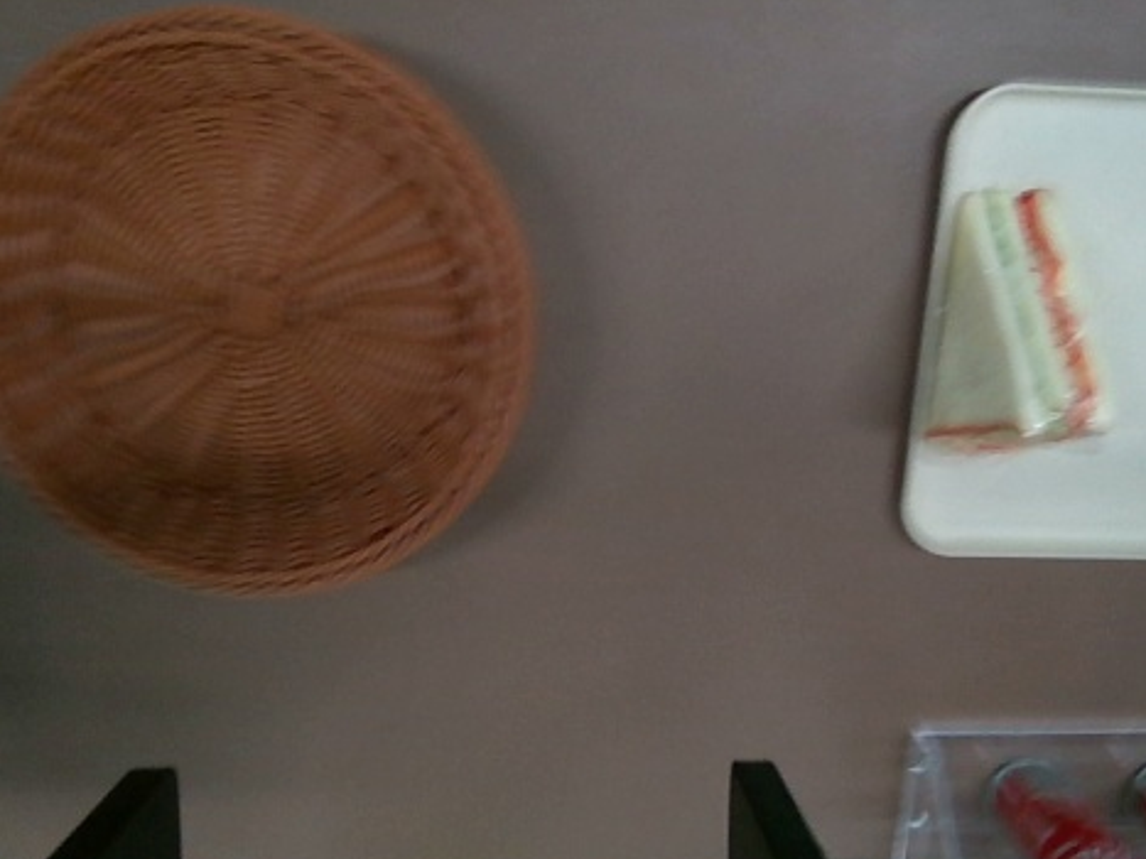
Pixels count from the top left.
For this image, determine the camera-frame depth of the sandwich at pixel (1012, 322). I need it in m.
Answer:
0.487 m.
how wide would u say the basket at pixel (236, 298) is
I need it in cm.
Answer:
28.6 cm.
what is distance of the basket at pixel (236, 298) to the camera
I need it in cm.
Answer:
51.8 cm.
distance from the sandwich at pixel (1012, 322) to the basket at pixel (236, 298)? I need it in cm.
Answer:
41.1 cm.
